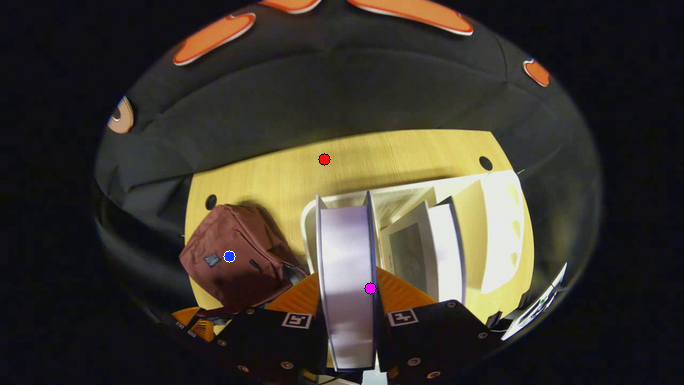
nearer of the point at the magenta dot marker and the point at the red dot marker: point at the magenta dot marker
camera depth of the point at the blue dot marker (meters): 0.281
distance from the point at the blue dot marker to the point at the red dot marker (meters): 0.349
